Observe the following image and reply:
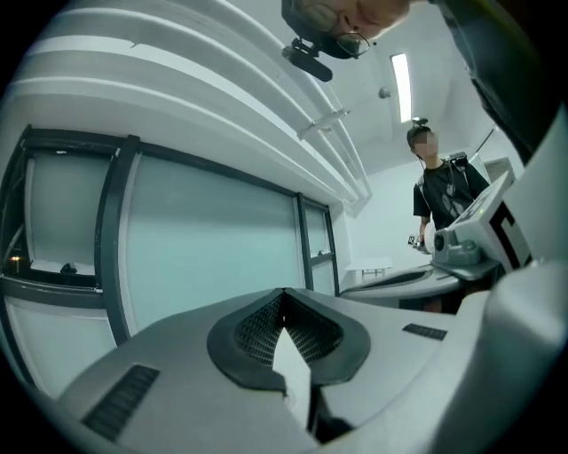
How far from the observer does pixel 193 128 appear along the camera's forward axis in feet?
1.694

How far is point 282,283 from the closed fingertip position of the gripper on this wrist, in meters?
1.263

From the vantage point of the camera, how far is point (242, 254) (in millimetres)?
981

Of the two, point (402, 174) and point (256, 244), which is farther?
point (402, 174)

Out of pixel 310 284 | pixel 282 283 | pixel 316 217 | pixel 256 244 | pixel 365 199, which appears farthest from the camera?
pixel 365 199

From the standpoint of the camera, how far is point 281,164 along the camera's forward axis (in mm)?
998

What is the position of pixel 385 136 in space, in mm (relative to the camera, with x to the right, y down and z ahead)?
(2324, -2104, 2301)

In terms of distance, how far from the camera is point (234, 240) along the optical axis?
94.7cm

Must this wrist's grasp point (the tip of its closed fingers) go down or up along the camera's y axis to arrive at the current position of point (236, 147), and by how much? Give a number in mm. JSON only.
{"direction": "up", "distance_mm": 550}

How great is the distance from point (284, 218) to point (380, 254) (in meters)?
2.414

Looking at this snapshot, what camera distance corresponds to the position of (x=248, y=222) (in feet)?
3.532

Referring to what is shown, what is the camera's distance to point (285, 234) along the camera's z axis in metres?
1.413

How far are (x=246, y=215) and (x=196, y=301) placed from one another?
2.343 feet

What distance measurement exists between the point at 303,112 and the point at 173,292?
1.375m

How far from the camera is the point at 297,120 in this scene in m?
0.784

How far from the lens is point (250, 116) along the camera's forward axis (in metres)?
0.715

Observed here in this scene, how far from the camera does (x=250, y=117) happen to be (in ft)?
2.357

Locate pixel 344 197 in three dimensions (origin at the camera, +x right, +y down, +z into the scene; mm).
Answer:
(1197, -593, 2518)

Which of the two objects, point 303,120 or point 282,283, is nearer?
point 303,120

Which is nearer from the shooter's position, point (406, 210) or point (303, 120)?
point (303, 120)

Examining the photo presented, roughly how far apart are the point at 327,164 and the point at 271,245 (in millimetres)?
1212

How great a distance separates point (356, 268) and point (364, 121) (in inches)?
106.39

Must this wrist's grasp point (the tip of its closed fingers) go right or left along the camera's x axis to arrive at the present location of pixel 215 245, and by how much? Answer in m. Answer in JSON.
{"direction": "left", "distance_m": 0.473}

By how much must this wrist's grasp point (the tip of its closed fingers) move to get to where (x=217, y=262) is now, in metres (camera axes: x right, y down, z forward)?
(-0.456, 0.183, 0.712)

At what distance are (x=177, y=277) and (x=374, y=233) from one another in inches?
128.11

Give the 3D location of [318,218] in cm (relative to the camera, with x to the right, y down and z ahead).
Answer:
(53.7, -13.3, 212.8)

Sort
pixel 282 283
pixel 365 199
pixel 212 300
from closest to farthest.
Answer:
pixel 212 300, pixel 282 283, pixel 365 199
